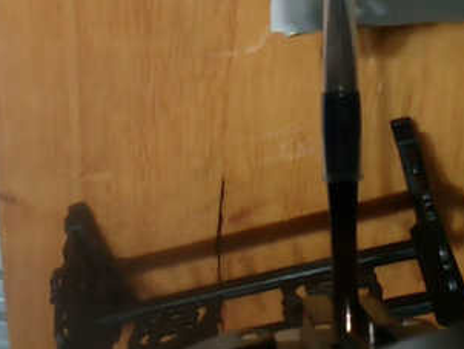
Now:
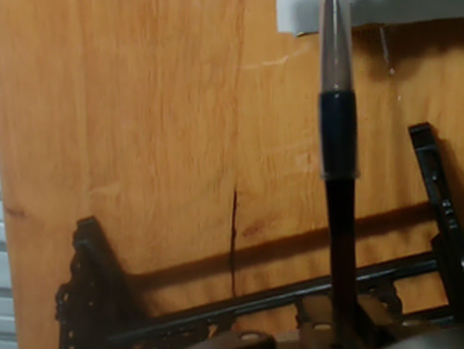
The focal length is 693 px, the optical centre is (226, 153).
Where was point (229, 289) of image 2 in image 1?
[215, 272]
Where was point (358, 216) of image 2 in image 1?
hidden
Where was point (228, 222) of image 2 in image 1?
[215, 208]
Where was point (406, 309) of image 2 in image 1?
[386, 295]
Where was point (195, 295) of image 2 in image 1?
[182, 278]
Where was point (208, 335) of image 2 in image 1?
[197, 320]
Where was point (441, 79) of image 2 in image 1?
[423, 75]
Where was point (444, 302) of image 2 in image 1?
[422, 288]
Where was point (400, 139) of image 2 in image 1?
[382, 131]
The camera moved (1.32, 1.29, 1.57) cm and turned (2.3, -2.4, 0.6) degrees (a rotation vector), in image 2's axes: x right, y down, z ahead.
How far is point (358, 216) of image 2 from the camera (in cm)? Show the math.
Same point in image 1: hidden, so can't triangulate
Depth ≈ 48.7 cm
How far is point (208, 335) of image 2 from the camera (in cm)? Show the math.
Same point in image 1: (197, 320)
Lens distortion: small
Without the rotation = (197, 320) rotated by (-2.3, 2.4, -0.6) degrees = (228, 350)
Parallax in x = 228 − 208 = 20 px
Pixels from centre = 228 − 226 = 2 px
Depth = (focal length × move right − pixels from centre × move ahead) / parallax = (693 × 1.32 − 2 × 1.57) / 20 = (914.76 − 3.14) / 20 = 911.62 / 20 = 45.6 cm
